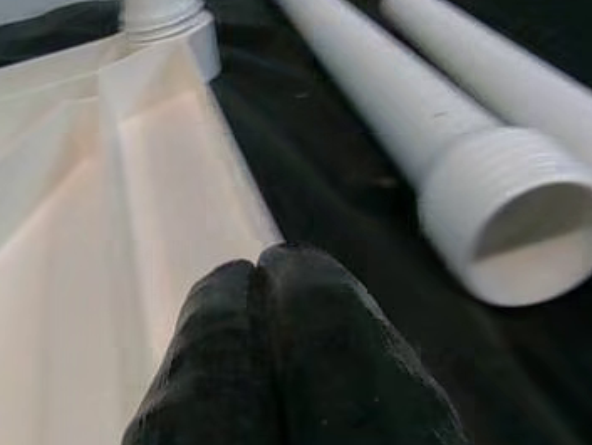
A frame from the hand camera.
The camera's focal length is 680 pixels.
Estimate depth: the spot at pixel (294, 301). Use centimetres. 7.4 cm
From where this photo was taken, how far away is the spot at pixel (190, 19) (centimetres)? 36.7 cm
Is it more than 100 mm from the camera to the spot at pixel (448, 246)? yep
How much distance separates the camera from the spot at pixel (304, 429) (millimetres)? 62 mm
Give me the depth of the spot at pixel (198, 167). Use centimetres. 27.0 cm
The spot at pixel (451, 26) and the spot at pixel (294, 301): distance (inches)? 10.9 in
